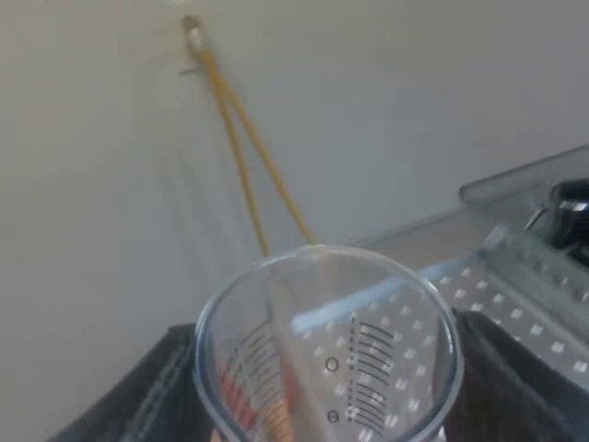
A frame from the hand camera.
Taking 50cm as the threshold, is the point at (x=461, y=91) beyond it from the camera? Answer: Yes
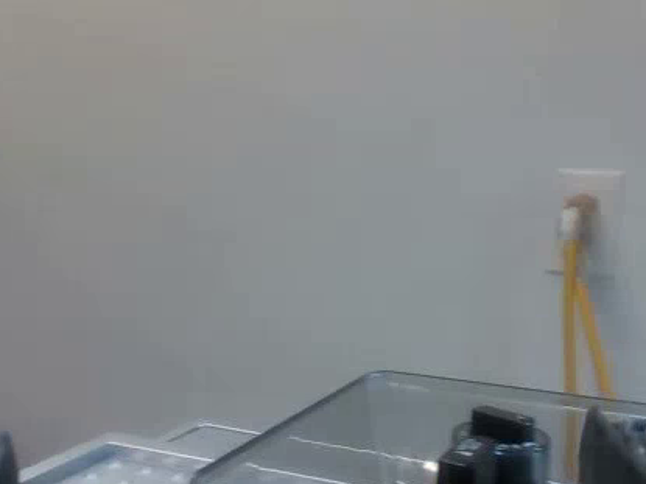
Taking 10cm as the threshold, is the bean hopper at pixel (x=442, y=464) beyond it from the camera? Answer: Yes
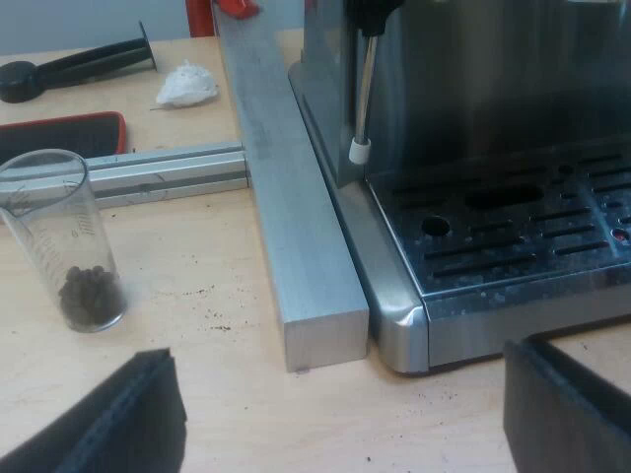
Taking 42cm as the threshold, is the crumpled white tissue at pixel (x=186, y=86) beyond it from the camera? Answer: Yes
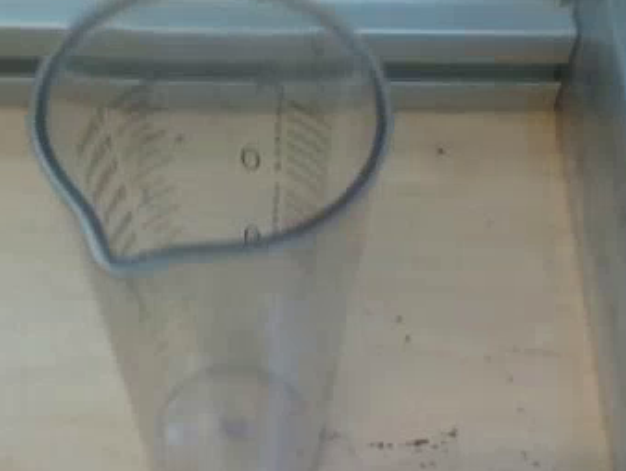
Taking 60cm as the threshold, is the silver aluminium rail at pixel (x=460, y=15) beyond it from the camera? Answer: No
